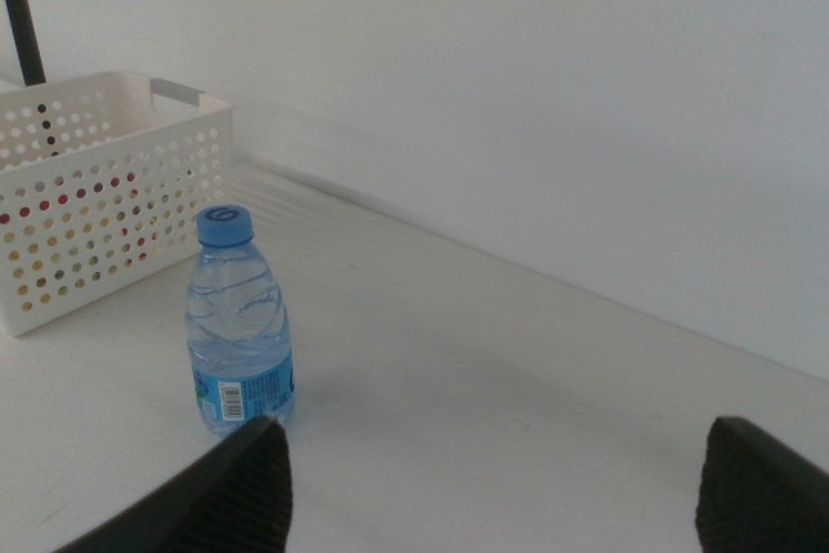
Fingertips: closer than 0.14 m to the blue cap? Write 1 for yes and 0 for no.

0

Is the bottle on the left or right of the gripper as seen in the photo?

Left

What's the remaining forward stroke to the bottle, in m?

About 0.296 m

